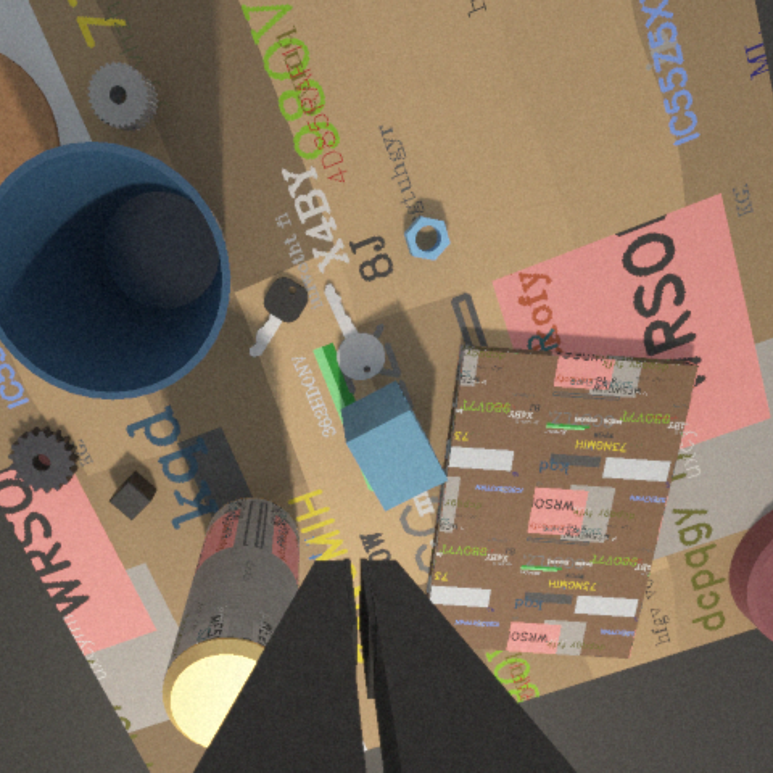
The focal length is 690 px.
- How far in front of the end effector tip, along its axis, is the cup? Give it in cm. No need to be exact. Digits only.
= 22
- Please estimate how far the block @ (132, 495) lies ahead of the gripper tips along its pointing axis. Give it in cm. No need to be exact. Digits only.
= 21
- Work out how far left or right the block @ (390, 446) is from the claw. Give it in cm. No need to be exact.
= 3 right
- Work out how far left or right the cup is from the claw. Give it in cm. No need to be exact.
= 11 left
